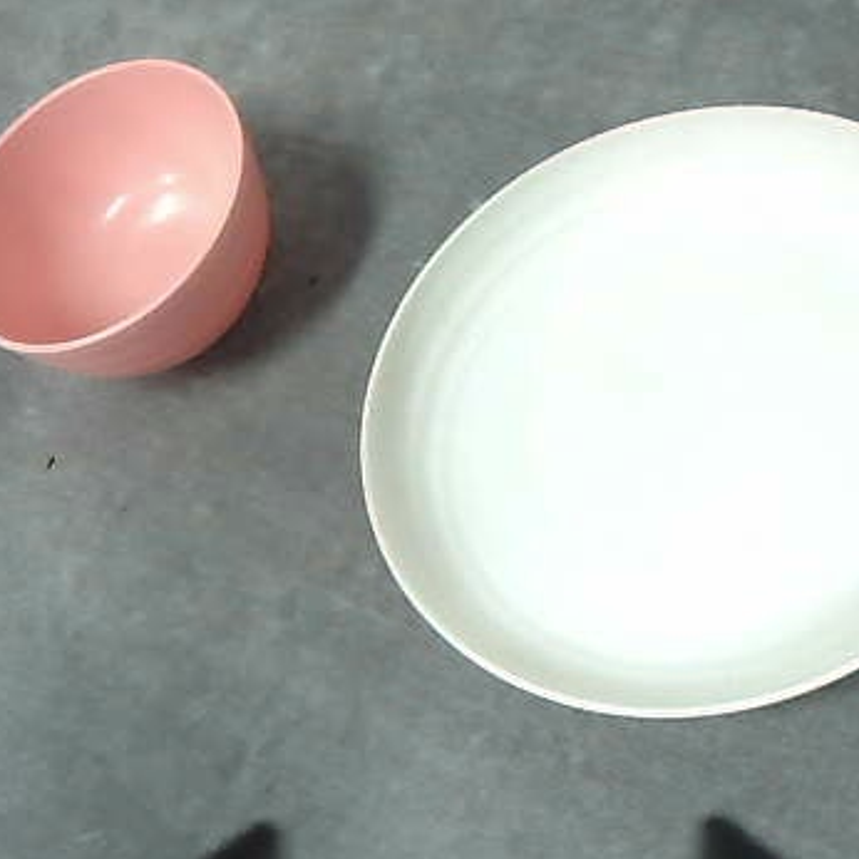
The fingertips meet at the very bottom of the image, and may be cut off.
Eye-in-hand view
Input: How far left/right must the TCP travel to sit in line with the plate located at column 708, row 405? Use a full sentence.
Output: Centering the tool tip on the plate calls for a sideways translation of 7.0 cm right.
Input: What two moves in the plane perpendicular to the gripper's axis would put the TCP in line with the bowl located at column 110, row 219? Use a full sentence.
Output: To line the gripper up with the bowl located at column 110, row 219 in its own frame, it should move 14.9 cm left and 4.7 cm up.
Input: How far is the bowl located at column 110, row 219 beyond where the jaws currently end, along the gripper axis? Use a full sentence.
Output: The approach-axis offset between the TCP and the bowl is 36.6 cm.
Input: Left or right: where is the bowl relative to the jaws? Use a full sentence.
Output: To grasp the bowl, the jaws have to slide left.
